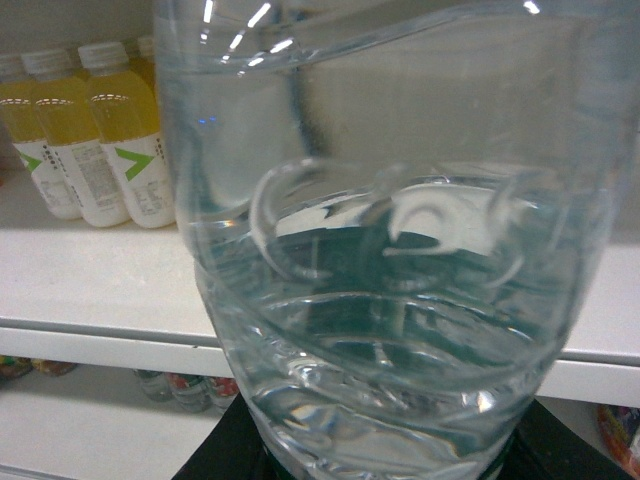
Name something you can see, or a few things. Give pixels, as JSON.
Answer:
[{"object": "water bottle", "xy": [390, 251]}]

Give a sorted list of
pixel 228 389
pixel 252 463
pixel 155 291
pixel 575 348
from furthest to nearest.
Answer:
pixel 228 389 > pixel 155 291 > pixel 575 348 > pixel 252 463

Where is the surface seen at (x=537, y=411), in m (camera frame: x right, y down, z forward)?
(0.037, 0.029, 0.071)

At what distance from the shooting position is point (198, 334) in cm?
29.9

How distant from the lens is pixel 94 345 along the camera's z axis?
32.3 cm

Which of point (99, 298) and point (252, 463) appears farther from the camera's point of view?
point (99, 298)

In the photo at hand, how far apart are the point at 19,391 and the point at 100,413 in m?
0.173

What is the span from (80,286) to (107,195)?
0.116m

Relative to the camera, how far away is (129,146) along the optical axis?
0.387 m

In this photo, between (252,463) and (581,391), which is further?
(581,391)

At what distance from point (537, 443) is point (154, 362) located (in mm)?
309

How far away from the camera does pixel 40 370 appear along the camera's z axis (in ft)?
2.167

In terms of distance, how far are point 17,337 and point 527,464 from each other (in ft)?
1.344

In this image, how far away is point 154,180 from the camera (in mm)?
411

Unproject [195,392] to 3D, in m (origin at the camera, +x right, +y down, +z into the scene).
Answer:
(-0.185, 0.199, 0.555)

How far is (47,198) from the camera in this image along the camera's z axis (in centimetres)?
46.6

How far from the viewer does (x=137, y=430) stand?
22.54 inches

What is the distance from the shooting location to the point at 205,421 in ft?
1.871
